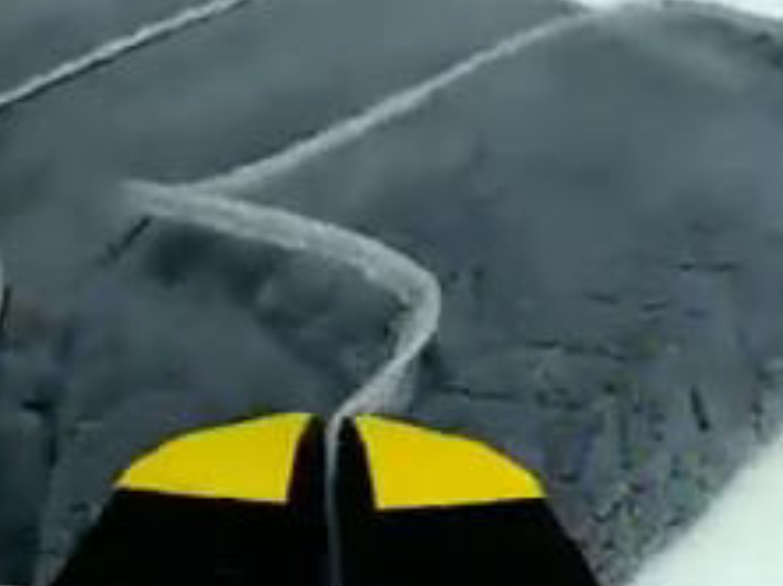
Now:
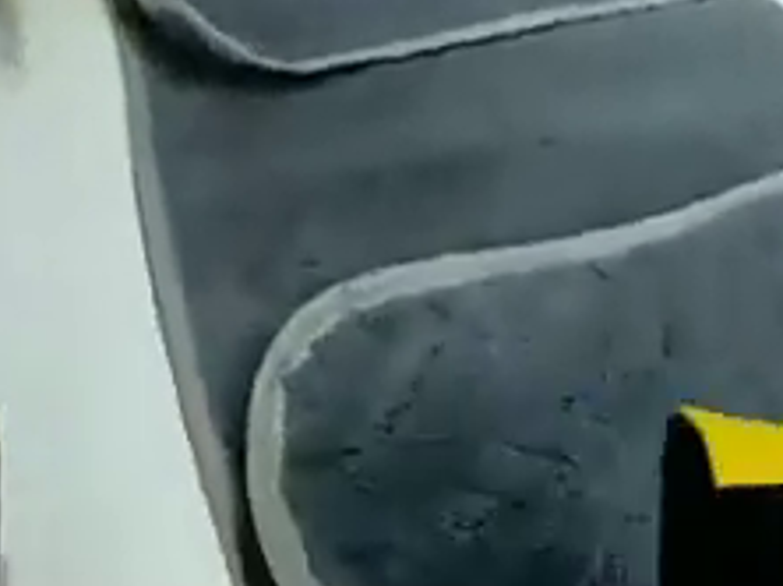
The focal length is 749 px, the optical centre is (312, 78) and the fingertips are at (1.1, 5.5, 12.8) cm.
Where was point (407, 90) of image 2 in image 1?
[7, 130]
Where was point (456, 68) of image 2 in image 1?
[55, 100]
